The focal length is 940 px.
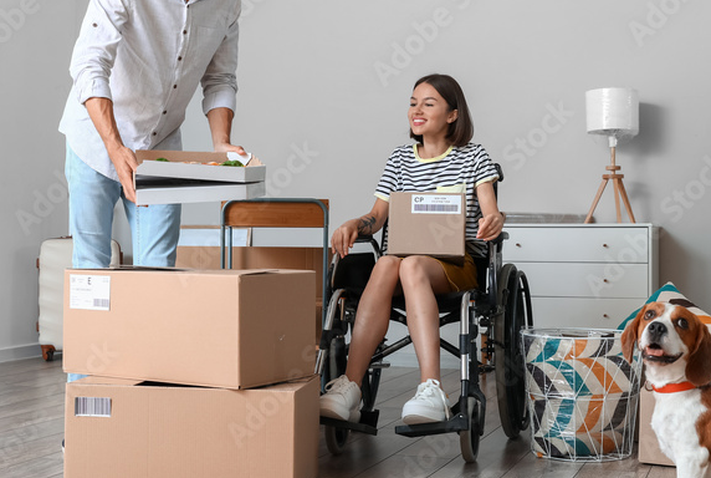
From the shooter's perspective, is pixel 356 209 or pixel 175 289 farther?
pixel 356 209

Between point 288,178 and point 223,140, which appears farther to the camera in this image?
point 288,178

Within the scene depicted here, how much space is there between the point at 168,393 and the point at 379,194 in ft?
3.49

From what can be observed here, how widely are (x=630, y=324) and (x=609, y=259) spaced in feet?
5.84

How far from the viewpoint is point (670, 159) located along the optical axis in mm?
3935

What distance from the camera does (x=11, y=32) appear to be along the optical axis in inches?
173

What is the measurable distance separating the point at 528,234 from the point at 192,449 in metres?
2.09

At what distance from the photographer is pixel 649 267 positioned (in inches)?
139

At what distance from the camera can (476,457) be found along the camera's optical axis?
2.38 m

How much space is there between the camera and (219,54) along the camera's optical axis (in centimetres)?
243

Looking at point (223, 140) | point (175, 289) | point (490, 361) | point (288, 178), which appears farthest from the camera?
point (288, 178)

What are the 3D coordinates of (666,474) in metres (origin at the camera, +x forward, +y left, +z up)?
(2.24, -0.74, -0.56)

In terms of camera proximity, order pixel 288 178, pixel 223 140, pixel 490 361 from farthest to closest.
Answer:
1. pixel 288 178
2. pixel 490 361
3. pixel 223 140

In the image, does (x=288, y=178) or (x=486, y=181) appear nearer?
(x=486, y=181)

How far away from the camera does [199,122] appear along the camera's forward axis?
4.72 metres

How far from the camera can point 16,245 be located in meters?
4.47

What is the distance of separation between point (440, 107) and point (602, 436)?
3.23ft

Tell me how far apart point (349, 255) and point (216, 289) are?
70 centimetres

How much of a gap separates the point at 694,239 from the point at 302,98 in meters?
1.92

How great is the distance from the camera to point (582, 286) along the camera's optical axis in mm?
3638

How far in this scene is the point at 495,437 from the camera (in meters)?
2.70

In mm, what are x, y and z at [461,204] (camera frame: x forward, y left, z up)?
(2386, -271, 87)

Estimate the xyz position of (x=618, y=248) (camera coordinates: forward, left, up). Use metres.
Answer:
(3.59, -1.01, -0.04)
